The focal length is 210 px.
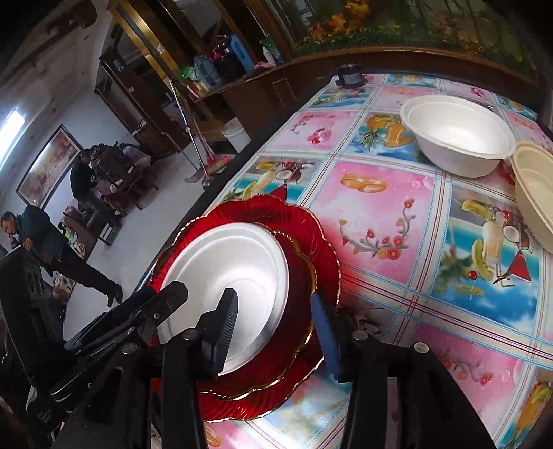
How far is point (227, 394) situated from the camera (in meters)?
0.123

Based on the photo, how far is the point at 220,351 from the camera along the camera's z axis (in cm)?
7.7

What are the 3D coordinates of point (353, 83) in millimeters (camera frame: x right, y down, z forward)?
(183, -356, 365)

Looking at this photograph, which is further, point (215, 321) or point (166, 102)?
point (166, 102)

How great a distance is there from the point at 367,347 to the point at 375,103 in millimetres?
406

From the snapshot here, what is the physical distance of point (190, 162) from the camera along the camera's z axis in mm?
2510

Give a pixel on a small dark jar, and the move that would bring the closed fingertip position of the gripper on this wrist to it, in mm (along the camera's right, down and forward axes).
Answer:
[349,76], offset (172, -404, 223)

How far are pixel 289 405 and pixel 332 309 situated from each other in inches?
3.95

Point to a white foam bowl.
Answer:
(460, 134)

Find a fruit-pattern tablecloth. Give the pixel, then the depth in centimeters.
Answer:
(380, 224), 18.1 centimeters

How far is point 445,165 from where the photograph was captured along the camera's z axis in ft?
0.523

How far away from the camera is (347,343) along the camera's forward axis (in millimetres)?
73

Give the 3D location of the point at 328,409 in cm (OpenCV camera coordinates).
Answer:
(4.1, 12.5, 11.4)

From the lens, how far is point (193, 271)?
0.655 feet

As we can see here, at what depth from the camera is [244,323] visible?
0.561 feet

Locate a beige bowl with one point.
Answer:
[536, 193]

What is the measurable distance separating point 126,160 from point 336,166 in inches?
125.49

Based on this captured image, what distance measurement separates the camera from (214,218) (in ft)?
0.741

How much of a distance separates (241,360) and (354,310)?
0.093 meters

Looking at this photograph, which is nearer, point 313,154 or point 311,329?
point 311,329
